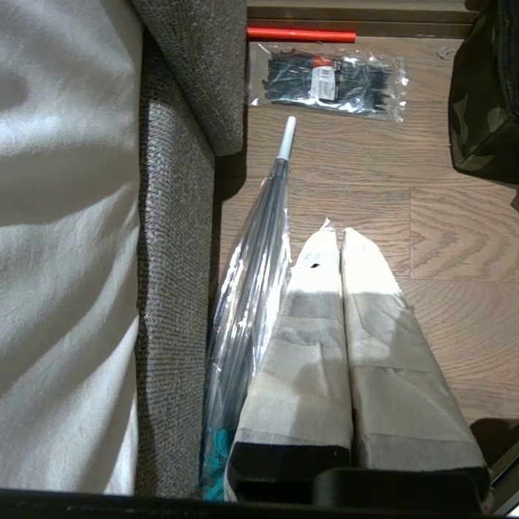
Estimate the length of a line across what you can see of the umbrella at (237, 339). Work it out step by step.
True span ≈ 43.2 cm
Endpoints: (199, 479), (289, 156)
Span in the image = √((289 - 199)² + (479 - 156)²) = 335 px
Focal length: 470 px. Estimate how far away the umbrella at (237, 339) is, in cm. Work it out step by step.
Depth = focal length × true span / span in the image = 470 × 43.2 / 335 = 60.6 cm
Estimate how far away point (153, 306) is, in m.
0.342
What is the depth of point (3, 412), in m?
0.183
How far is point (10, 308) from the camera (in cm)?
18.2
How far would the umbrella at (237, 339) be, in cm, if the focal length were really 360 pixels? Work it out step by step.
Depth = focal length × true span / span in the image = 360 × 43.2 / 335 = 46.4 cm
